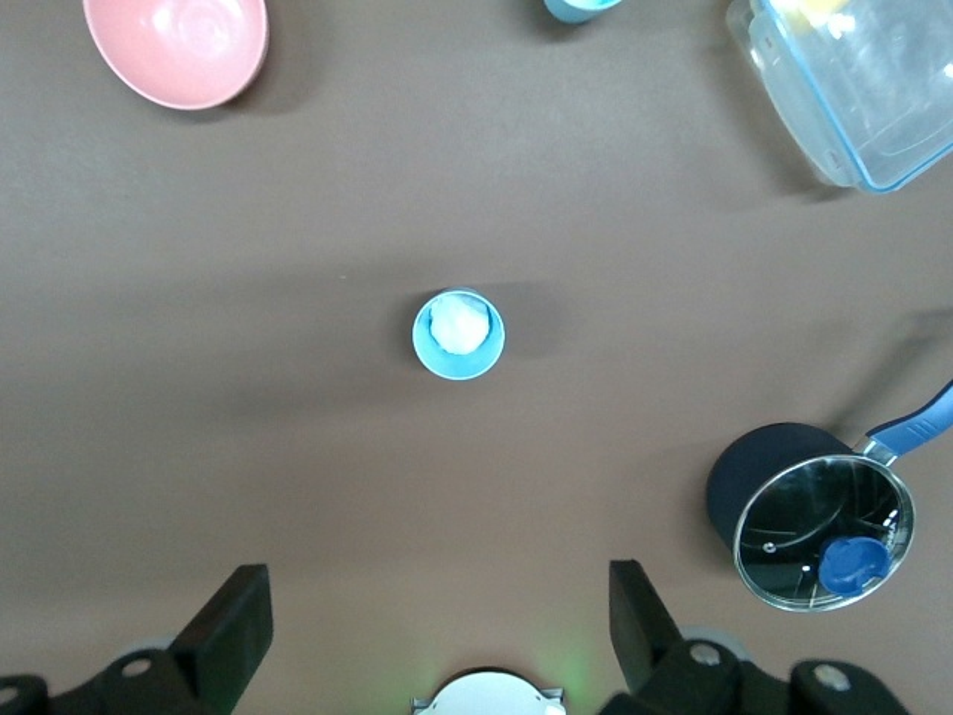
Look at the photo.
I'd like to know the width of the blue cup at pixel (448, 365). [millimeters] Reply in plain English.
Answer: I'd say 86 mm.
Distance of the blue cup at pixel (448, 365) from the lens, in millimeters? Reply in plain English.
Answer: The depth is 547 mm.
